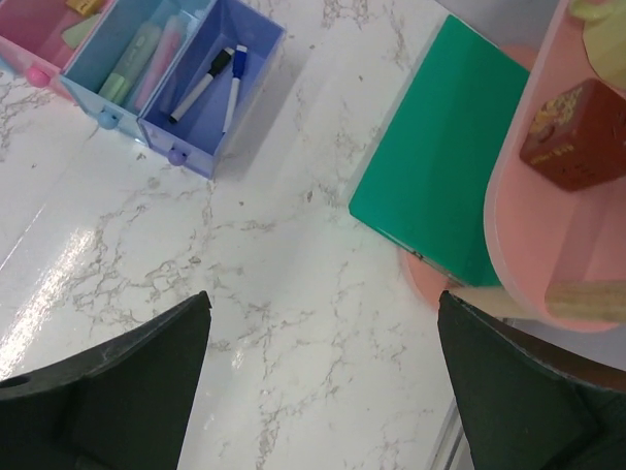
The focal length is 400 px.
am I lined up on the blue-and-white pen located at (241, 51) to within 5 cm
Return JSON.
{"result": false}
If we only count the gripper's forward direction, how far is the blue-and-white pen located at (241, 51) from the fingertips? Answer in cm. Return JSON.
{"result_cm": 39.4}
